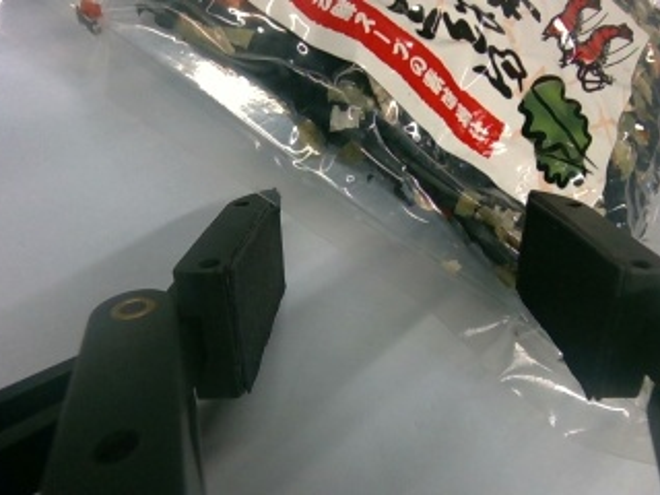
Question: how far is the white table cover at (62,186) from the packet at (473,114) in real life
Answer: 9.5 cm

Question: How far from the camera would you say the white table cover at (62,186) is?
Answer: 9.6 cm from the camera.

Question: Can you estimate how far the point at (196,44) is from the point at (595,219)?
Answer: Best guess: 8.9 cm.

Question: Depth of the point at (196,44) from the viewer?
Answer: 9.3 cm, roughly.

Question: Is the point at (613,141) further away from the camera than the point at (308,351)?
Answer: yes

Question: Quick one: the point at (617,368) nearer the lens than the packet at (473,114)?
Answer: yes

Question: What's the distance to the point at (595,219) from the camera position?
Answer: Maybe 8.7 cm.

